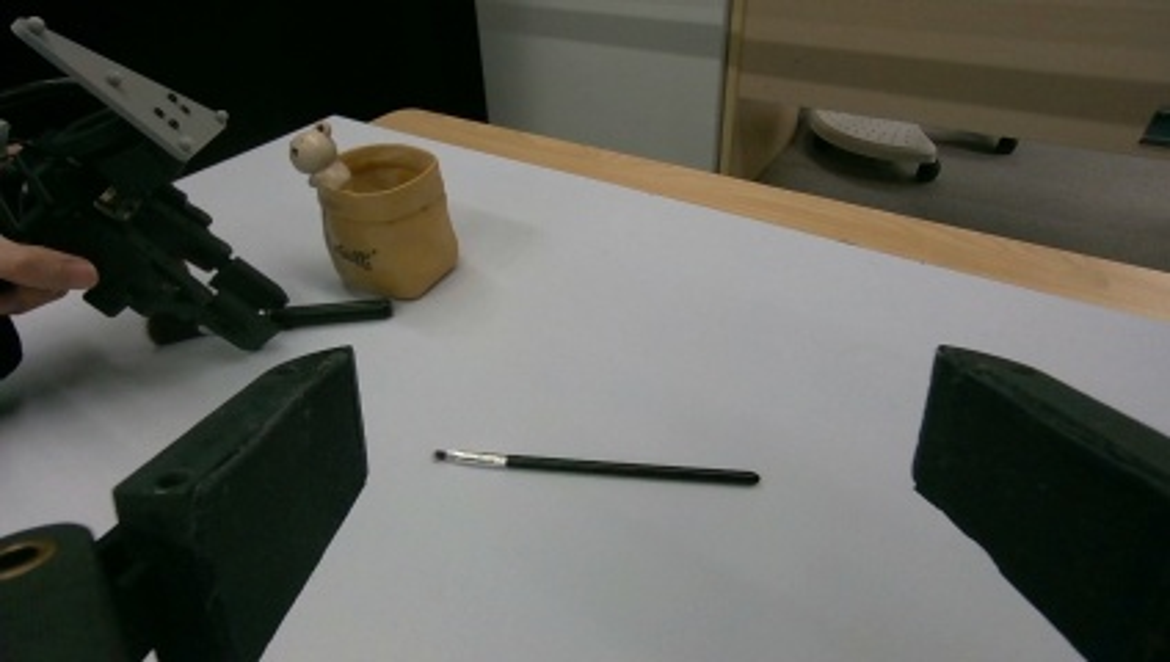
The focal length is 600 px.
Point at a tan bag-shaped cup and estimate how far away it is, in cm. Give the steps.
Position in the image: (393, 241)
Edge pixels: (369, 148), (405, 298)
Span in the image = √((405 - 369)² + (298 - 148)²) = 154 px
Real span ≈ 10.1 cm
Depth = focal length · real span / span in the image = 600 · 10.1 / 154 = 39.4 cm
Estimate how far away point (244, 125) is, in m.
1.11
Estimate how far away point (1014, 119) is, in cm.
118.5
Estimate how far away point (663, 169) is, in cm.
55.5
